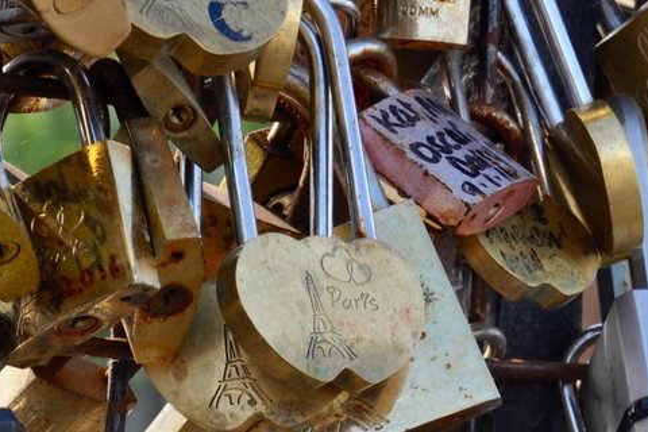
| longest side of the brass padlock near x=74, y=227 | 6.2 centimetres. |
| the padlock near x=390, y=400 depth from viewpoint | 56.0 centimetres. |
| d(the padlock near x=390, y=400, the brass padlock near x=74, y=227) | 7.9 centimetres. |
